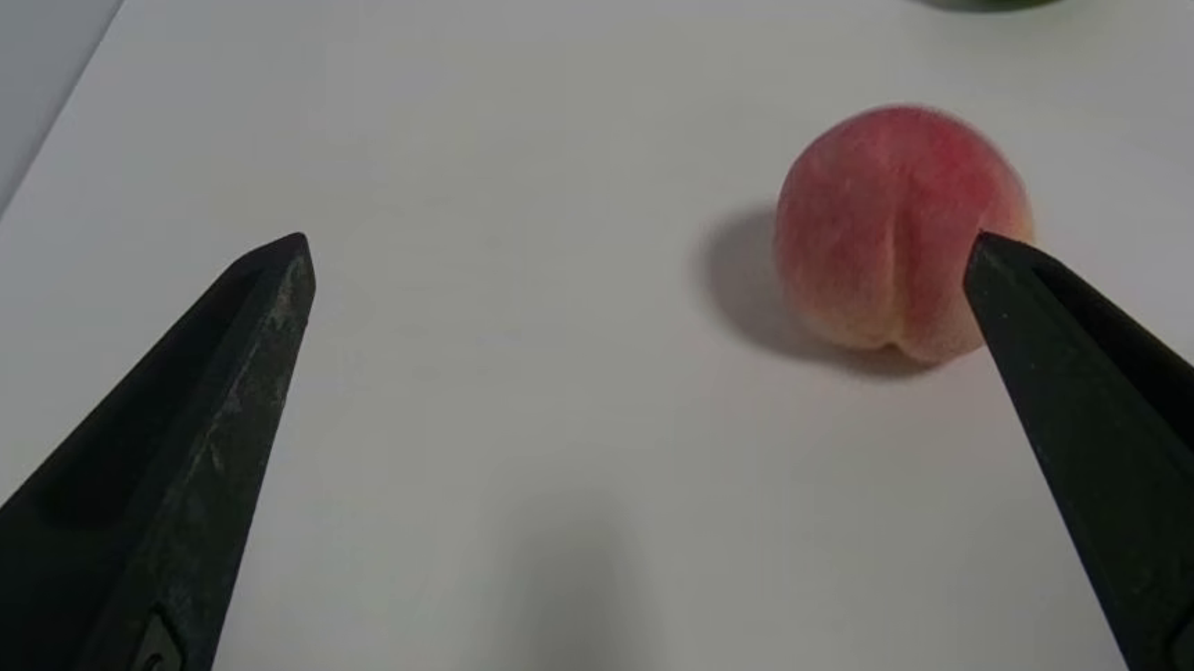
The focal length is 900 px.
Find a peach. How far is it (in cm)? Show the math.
Location: (895, 225)
Edges: (841, 345), (954, 117)
Apparent size = sqrt((954 - 841)**2 + (345 - 117)**2) = 254 px
Real size ~ 7.2 cm
Depth = focal length * real size / apparent size = 900 * 7.2 / 254 = 25.5 cm
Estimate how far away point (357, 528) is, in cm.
25.8
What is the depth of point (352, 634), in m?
0.238
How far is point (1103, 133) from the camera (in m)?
0.334
